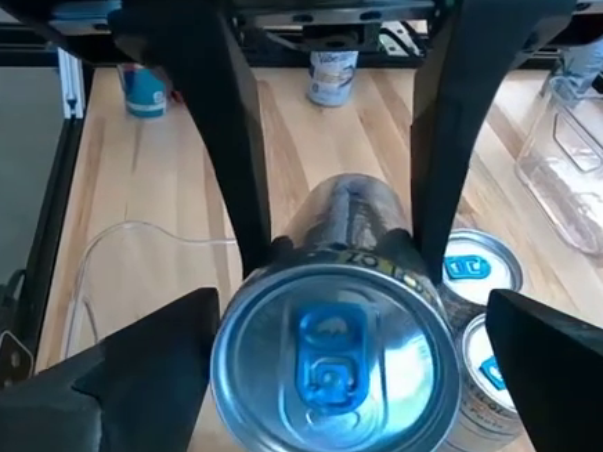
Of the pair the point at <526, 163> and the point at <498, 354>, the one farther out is the point at <526, 163>.
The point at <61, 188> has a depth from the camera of 43.5 cm.
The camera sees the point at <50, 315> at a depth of 34.8 cm.
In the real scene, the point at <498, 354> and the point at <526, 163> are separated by 50.7 cm, point to point.
